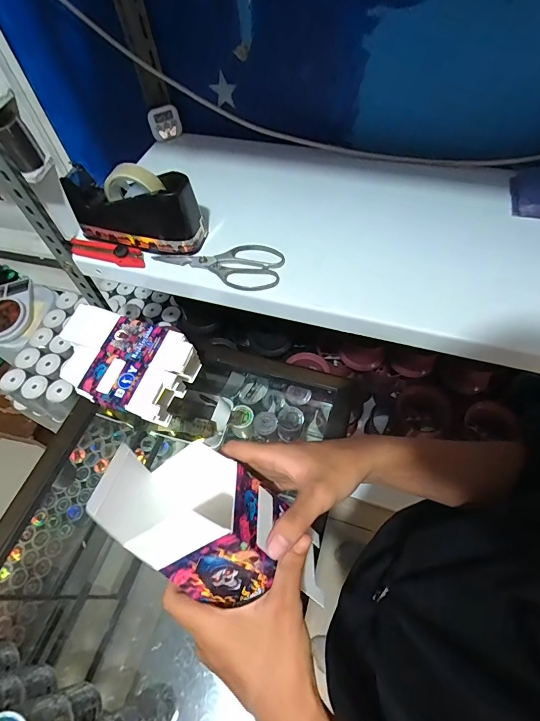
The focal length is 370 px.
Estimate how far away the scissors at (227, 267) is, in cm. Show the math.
Edge pixels: (152, 257), (285, 257)
Actual size parallel to the image plane: about 20.1 cm
Size in pixels = 285 - 152 = 133 px
Distance = focal length * actual size / size in pixels = 370 * 20.1 / 133 = 55.9 cm
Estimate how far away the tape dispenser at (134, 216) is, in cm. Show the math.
Edge pixels: (64, 193), (203, 220)
Actual size parallel to the image plane: about 21.3 cm
Size in pixels = sqrt((203 - 64)^2 + (220 - 193)^2) = 142 px
Distance = focal length * actual size / size in pixels = 370 * 21.3 / 142 = 55.5 cm
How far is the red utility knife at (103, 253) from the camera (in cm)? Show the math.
Edge pixels: (70, 243), (144, 261)
Actual size parallel to the image plane: about 11.9 cm
Size in pixels = sqrt((144 - 70)^2 + (261 - 243)^2) = 76 px
Distance = focal length * actual size / size in pixels = 370 * 11.9 / 76 = 57.9 cm
